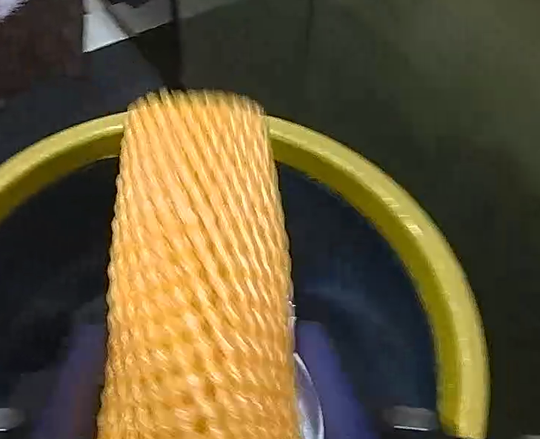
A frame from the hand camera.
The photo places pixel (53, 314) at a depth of 23.2 cm.
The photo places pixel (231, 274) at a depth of 11.0 cm.
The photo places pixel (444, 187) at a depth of 47.1 cm.
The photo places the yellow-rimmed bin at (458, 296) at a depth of 17.3 cm.
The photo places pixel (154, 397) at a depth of 9.1 cm.
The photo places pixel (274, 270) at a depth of 11.8 cm.
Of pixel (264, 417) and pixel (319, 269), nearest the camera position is pixel (264, 417).
